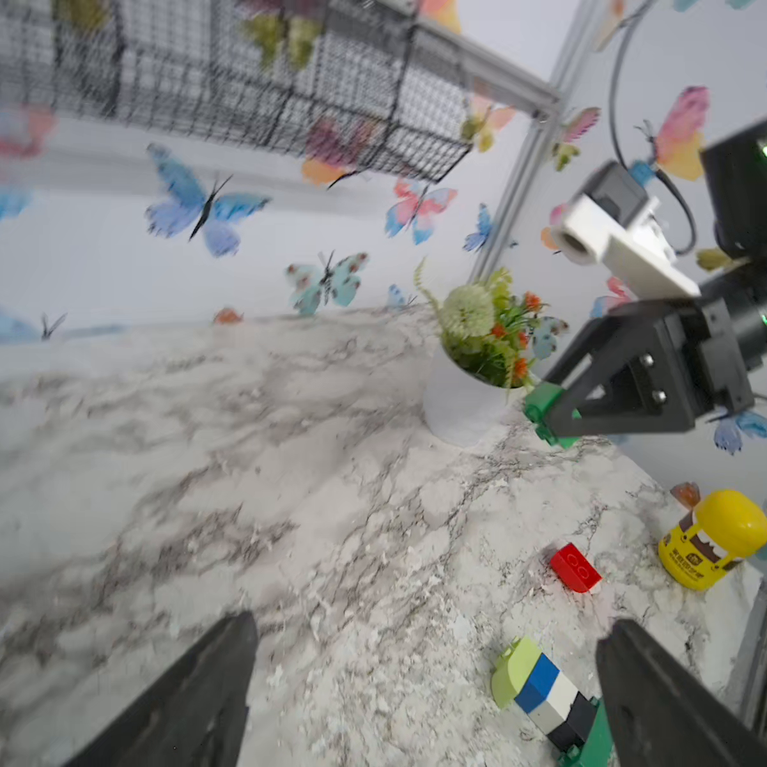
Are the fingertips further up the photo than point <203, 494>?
no
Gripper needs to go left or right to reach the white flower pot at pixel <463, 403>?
right
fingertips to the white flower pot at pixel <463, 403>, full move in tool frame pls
right 5.0 cm / down 16.9 cm / forward 41.2 cm
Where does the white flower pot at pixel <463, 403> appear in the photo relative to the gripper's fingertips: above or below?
above
